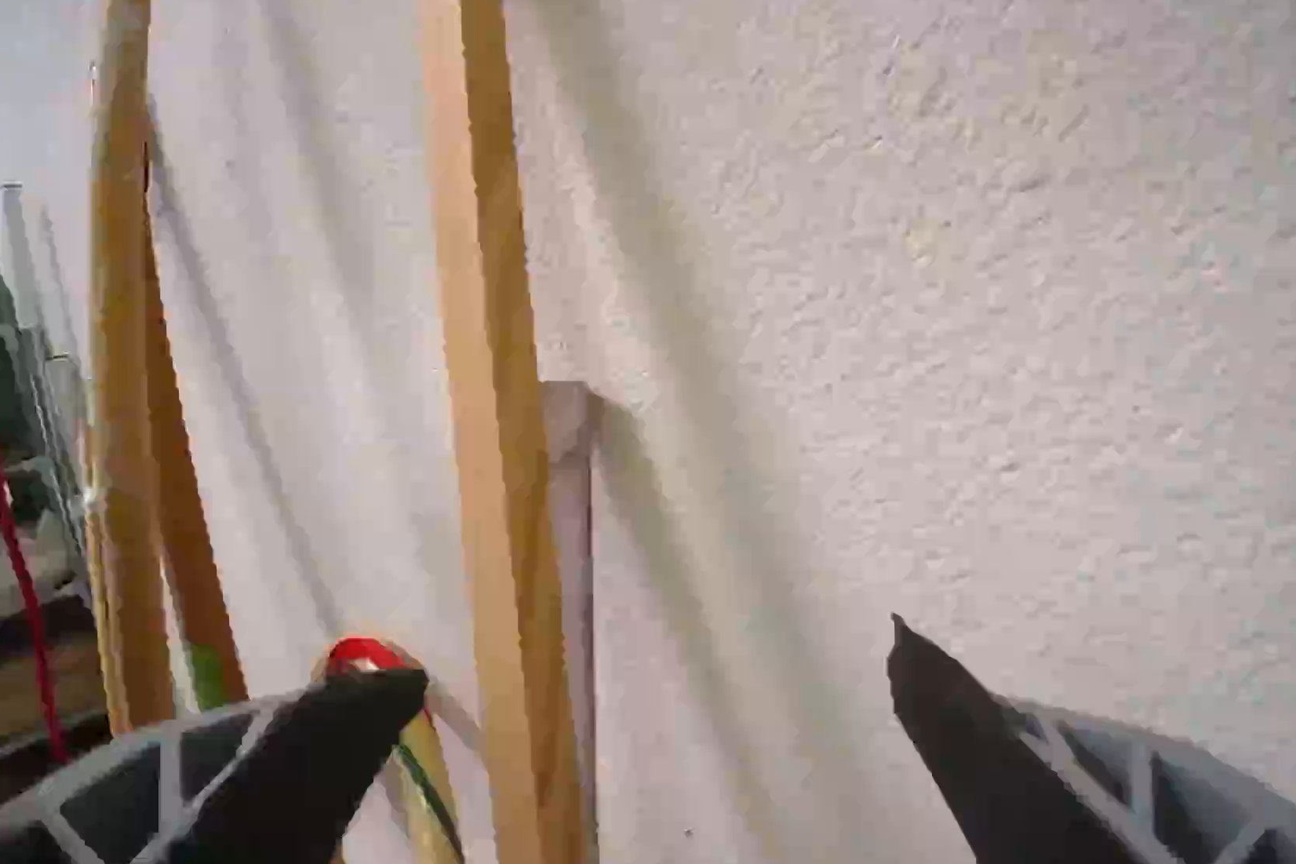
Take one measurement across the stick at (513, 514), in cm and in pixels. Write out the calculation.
True size ≈ 2.5 cm
Endpoints: (462, 519), (547, 511)
Size in pixels = sqrt((547 - 462)^2 + (519 - 511)^2) = 85 px
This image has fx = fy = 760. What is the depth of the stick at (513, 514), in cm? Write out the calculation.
Distance = focal length * true size / size in pixels = 760 * 2.5 / 85 = 22.4 cm
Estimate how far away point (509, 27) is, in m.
0.26
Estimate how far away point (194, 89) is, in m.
0.42
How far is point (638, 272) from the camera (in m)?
0.25
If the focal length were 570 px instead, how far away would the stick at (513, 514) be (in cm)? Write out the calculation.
Distance = focal length * true size / size in pixels = 570 * 2.5 / 85 = 16.8 cm
